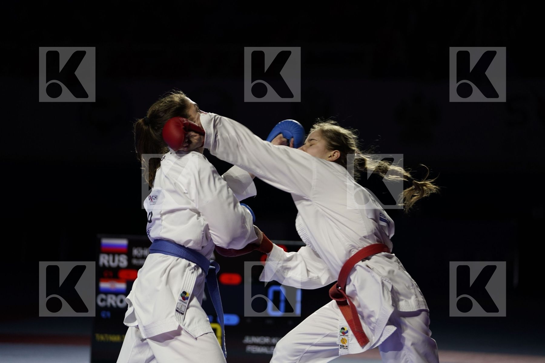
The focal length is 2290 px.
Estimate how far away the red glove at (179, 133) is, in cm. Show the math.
Endpoints: (168, 145), (201, 127)
Physical size ≈ 14.8 cm
Size in the image = √((201 − 168)² + (145 − 127)²) = 38 px
Distance from the camera = focal length × physical size / size in the image = 2290 × 14.8 / 38 = 891.9 cm
